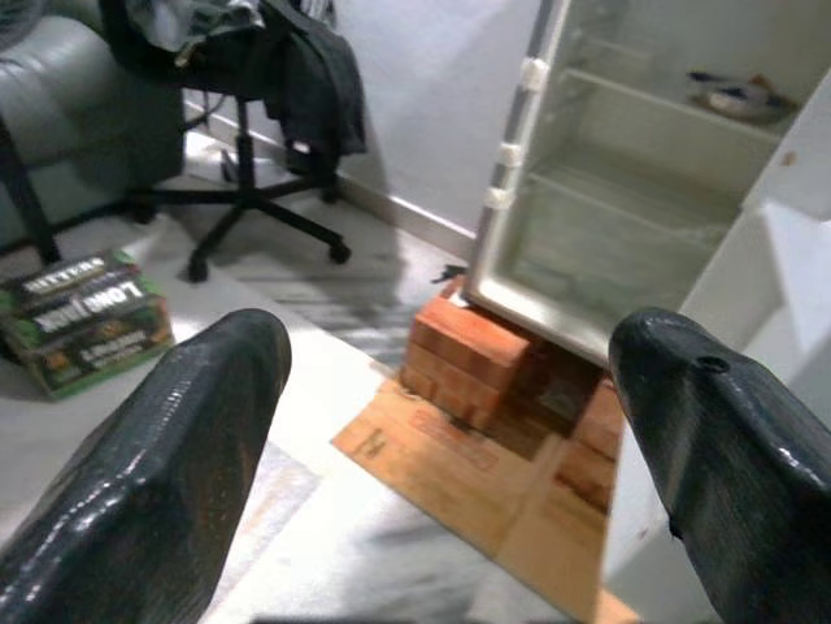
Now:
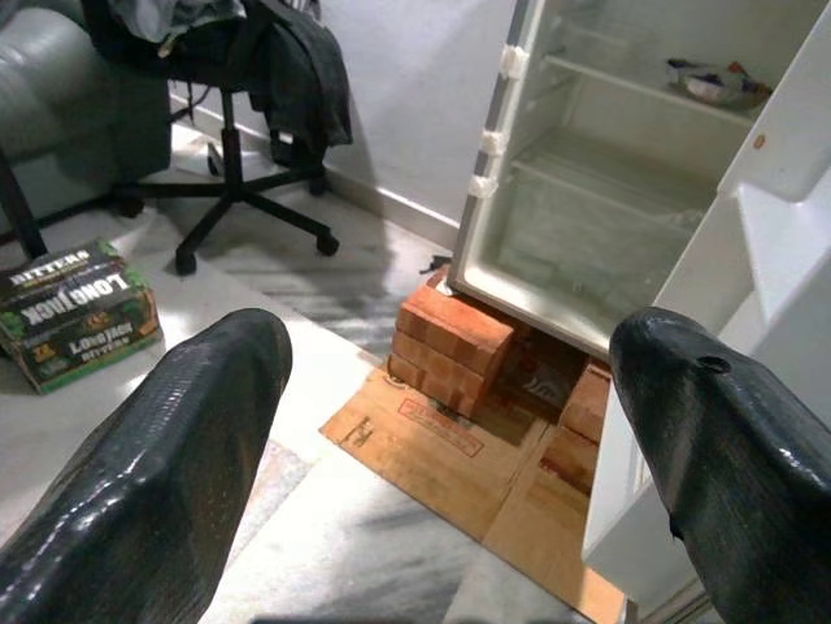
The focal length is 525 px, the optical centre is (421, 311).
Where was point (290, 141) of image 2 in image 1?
[305, 150]
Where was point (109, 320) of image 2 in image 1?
[122, 328]
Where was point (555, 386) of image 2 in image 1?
[568, 400]
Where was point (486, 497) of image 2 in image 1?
[498, 513]
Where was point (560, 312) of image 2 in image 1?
[575, 326]
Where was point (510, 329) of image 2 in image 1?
[525, 342]
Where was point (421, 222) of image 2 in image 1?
[434, 232]
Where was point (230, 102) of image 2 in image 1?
[245, 110]
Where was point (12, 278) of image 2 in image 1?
[27, 285]
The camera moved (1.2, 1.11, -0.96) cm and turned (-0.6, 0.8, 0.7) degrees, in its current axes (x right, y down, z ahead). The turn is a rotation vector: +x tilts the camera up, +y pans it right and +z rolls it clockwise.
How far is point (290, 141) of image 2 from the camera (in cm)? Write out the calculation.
In image 1: (305, 150)
Lens distortion: small
With the camera's turn undone = (305, 150) rotated by (0.6, -0.8, -0.7) degrees = (295, 145)
Disparity in x = 295 - 290 = 5 px, too small to triangulate
Estimated depth ~ 100.4 cm
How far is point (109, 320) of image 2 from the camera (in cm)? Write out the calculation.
In image 1: (122, 328)
Lens distortion: small
With the camera's turn undone = (122, 328) rotated by (0.6, -0.8, -0.7) degrees = (113, 326)
Disparity in y = 326 - 320 = 6 px, too small to triangulate
Estimated depth ~ 94.9 cm
